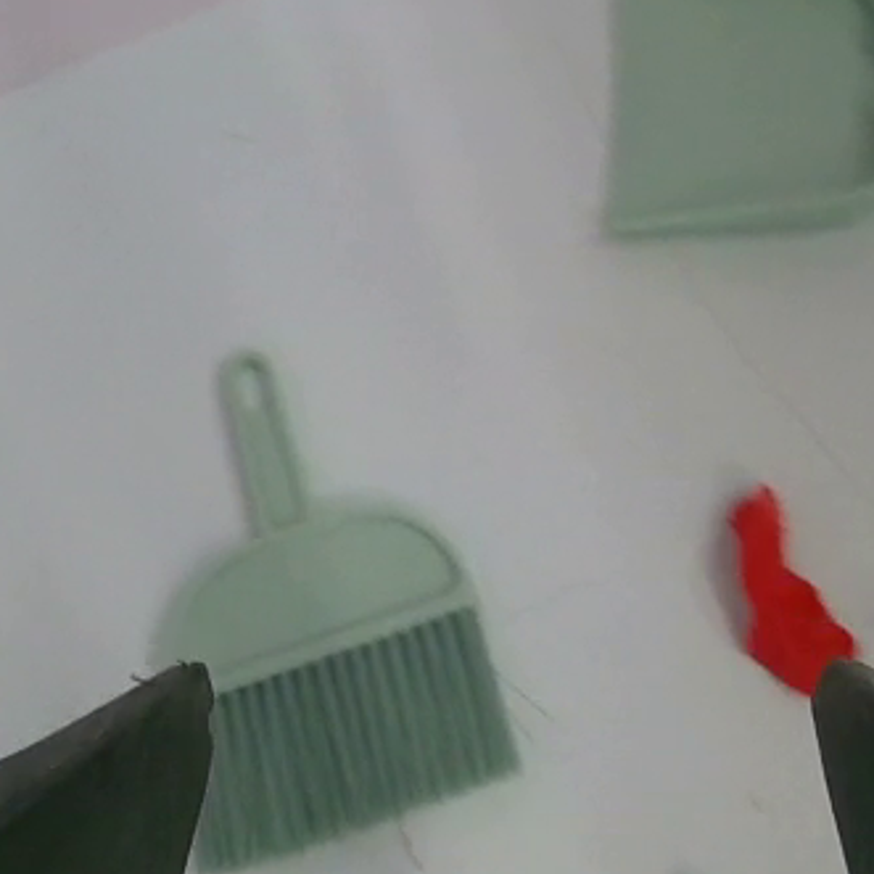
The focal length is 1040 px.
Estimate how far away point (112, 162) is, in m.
0.46
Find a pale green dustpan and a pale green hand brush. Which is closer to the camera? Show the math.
Pale green dustpan: pixel (782, 56), depth ≈ 43.7 cm
Pale green hand brush: pixel (336, 632), depth ≈ 38.3 cm
Comparison: 38.3 < 43.7
Closer to the camera: pale green hand brush
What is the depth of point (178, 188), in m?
0.45
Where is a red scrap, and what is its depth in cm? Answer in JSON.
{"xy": [798, 637], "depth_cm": 35.9}
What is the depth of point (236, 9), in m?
0.48
